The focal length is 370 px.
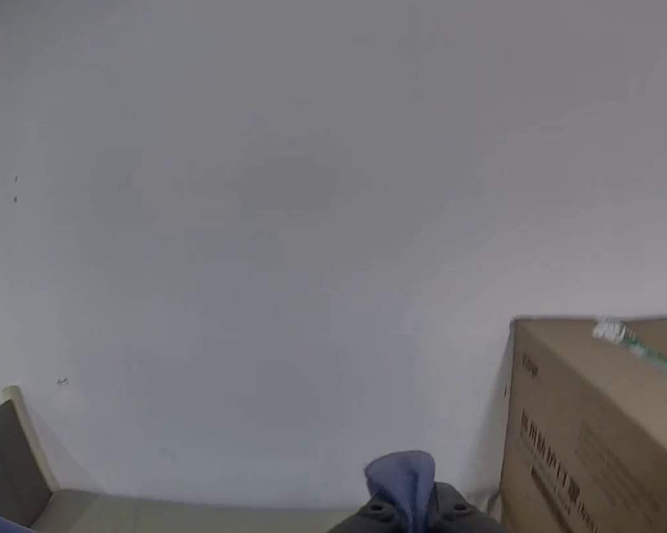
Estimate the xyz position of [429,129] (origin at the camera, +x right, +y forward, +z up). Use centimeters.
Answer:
(19.1, 75.3, 30.0)

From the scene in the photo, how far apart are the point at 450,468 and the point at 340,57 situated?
1.03 meters

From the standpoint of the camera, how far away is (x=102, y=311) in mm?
863

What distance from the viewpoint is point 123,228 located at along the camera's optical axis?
83.4 cm

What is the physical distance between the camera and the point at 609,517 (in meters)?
0.33

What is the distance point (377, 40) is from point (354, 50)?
0.182 feet

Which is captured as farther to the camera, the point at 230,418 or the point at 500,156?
the point at 230,418

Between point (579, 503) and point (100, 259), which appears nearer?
point (579, 503)

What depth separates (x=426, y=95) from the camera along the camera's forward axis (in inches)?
29.31

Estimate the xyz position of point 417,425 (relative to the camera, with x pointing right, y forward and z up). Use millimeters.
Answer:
(197, 826, -386)

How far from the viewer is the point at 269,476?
0.87m

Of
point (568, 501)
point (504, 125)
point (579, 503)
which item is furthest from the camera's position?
point (504, 125)

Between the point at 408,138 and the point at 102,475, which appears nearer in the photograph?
the point at 408,138

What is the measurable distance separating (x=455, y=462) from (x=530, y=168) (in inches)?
29.96

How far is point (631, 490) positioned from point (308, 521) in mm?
790

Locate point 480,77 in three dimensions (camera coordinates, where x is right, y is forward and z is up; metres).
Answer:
(0.299, 0.727, 0.437)

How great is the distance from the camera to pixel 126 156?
2.675ft

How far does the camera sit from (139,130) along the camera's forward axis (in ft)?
2.64

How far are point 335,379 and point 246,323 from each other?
0.24 metres

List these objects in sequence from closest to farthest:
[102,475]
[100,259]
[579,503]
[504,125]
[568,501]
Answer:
[579,503] → [568,501] → [504,125] → [100,259] → [102,475]

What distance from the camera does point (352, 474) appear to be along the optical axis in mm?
855

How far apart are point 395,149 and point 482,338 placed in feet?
1.53

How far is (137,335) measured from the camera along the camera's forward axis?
86.0 centimetres
